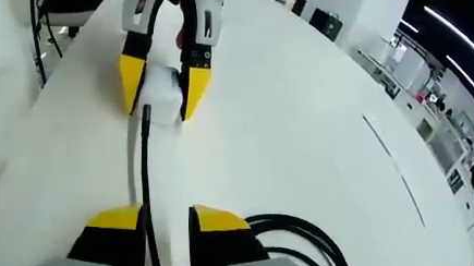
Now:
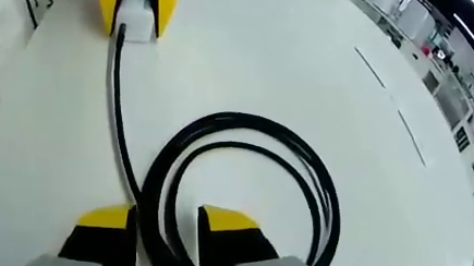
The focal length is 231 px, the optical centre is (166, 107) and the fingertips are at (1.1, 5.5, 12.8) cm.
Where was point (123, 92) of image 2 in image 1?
[152, 188]
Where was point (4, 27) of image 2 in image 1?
[5, 87]
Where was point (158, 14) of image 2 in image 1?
[187, 96]
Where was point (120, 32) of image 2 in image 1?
[145, 116]
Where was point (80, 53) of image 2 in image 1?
[94, 131]
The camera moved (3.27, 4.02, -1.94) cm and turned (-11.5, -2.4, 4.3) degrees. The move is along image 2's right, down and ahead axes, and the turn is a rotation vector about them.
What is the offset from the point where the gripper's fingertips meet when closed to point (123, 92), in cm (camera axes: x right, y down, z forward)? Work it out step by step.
In image 1: (152, 188)
Lens distortion: too large to triangulate
Estimated depth ≈ 18.4 cm
Right of the camera = (x − centre x) × depth ÷ focal length = (123 − 166) × 18.4 ÷ 231 = -3.4 cm
Down from the camera = (y − centre y) × depth ÷ focal length = (92 − 107) × 18.4 ÷ 231 = -1.2 cm
From the fingertips = (right, down, depth) − fingertips = (-3.4, -1.2, 18.4) − (1.1, 5.5, 12.8) = (-4.5, -6.7, 5.6) cm
Between the fingers? no
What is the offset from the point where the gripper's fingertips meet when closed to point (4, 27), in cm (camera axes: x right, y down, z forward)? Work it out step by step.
In image 1: (5, 87)
Lens distortion: too large to triangulate
Estimated depth ≈ 19.3 cm
Right of the camera ≈ -17.4 cm
Down from the camera ≈ -8.6 cm
From the fingertips = (right, down, depth) − fingertips = (-17.4, -8.6, 19.3) − (1.1, 5.5, 12.8) = (-18.5, -14.1, 6.5) cm
Between the fingers? no
